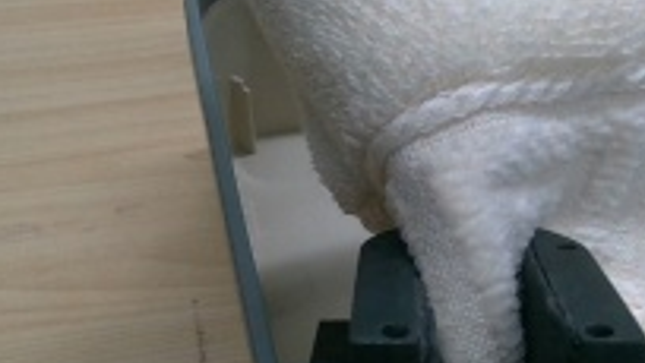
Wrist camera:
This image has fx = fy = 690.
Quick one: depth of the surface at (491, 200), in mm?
92mm.

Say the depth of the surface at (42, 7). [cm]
40.8cm.

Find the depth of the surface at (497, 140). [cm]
9.3cm.

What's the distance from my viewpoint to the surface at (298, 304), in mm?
268mm.

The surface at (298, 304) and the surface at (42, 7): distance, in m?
0.247m.

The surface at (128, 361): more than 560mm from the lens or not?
No.

